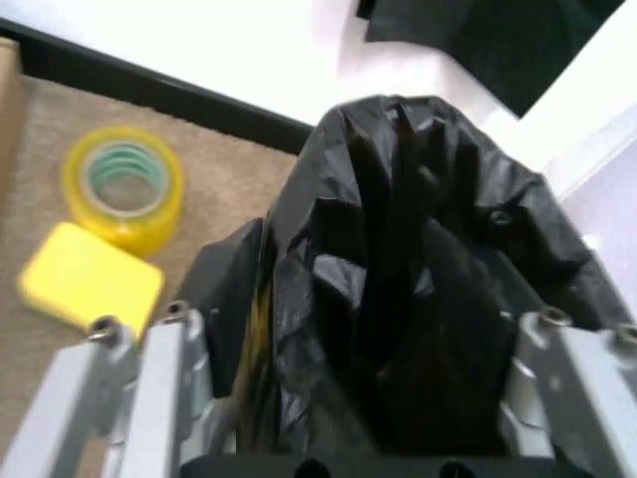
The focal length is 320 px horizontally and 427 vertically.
Estimate the camera's range to pixel (240, 156). Report lengths in cm. A rough figure will do.
49
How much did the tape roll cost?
Can't tell from the photo.
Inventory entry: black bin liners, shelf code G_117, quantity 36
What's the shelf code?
G_117
what depth is the yellow block @ (92, 289) at
Report lengths in cm. A rough figure will do.
31
How far does pixel (202, 197) lie from the point of view of this shot? Report lengths in cm. A rough figure will do.
43
How far back from the lens is pixel (102, 78)? Report lengths in cm. A rough figure will do.
42
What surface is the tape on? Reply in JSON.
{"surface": "brownish, speckled floor"}
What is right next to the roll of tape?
A yellow block.
